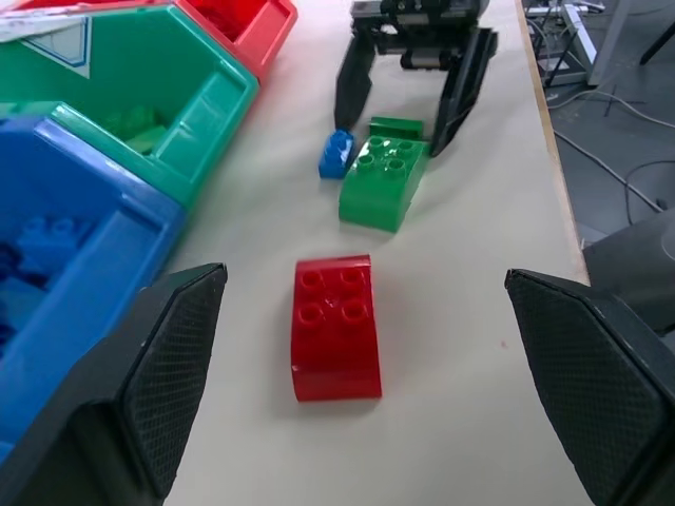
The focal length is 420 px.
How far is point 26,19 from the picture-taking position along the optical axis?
260mm

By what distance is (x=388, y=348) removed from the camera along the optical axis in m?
0.17

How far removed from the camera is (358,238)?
0.21 meters

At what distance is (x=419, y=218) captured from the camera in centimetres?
21.6

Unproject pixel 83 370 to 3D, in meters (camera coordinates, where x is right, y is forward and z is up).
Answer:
(-0.037, 0.060, -0.017)

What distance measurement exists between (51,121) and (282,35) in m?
0.20

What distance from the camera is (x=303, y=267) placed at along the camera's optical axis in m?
0.18

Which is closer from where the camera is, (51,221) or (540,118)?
(51,221)

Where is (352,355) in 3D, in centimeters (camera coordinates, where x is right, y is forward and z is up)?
(0.5, 14.6, -3.6)

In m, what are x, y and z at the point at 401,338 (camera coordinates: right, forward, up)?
(0.026, 0.172, -0.035)

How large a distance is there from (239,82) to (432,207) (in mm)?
144

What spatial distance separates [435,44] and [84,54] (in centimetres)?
22.3

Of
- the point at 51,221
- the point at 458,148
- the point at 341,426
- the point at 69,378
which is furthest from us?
the point at 458,148

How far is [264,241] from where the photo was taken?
0.717ft

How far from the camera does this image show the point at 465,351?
0.538 ft

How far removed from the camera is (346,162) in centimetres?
24.1

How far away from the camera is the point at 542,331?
8.8 centimetres

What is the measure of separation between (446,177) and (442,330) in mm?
98

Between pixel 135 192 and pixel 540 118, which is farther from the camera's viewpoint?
pixel 540 118

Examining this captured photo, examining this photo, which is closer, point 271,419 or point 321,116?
point 271,419

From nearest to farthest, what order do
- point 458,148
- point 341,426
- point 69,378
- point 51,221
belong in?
point 69,378, point 341,426, point 51,221, point 458,148

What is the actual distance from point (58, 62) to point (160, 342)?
29.4 cm
